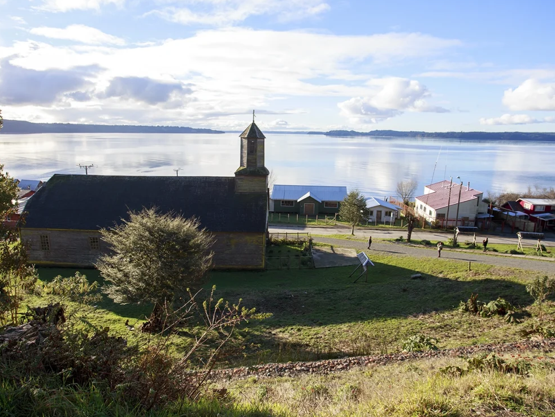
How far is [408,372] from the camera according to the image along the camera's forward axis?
32.1 feet

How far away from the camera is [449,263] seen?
24788 mm

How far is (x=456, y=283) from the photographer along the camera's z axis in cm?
2098

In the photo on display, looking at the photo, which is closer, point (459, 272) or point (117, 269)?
point (117, 269)

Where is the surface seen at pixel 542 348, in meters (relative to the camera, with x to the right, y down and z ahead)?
(8.37, 4.42, 11.66)

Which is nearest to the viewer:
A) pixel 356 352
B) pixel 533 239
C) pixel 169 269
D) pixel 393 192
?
pixel 356 352

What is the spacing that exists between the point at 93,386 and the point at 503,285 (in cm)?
2003

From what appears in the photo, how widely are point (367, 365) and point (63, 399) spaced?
8283 mm

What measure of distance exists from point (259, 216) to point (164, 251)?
10.8 metres

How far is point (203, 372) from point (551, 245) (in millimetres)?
40527

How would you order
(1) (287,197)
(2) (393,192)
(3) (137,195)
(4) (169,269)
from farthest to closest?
(2) (393,192)
(1) (287,197)
(3) (137,195)
(4) (169,269)

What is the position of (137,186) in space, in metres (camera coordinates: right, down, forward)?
(-10.76, -1.65, 28.58)

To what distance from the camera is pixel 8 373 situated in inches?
237

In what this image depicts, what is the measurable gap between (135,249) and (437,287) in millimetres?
16021

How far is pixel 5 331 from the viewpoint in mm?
8095

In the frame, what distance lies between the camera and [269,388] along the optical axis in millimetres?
8677

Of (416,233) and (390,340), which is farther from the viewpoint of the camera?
(416,233)

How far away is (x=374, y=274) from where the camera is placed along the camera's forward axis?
79.4ft

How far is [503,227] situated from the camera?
4596 centimetres

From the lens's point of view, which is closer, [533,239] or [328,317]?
[328,317]

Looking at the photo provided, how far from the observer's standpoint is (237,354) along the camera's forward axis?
509 inches

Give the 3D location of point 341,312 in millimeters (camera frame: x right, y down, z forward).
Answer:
(3054, 4969, 17794)

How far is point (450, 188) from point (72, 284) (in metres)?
43.9
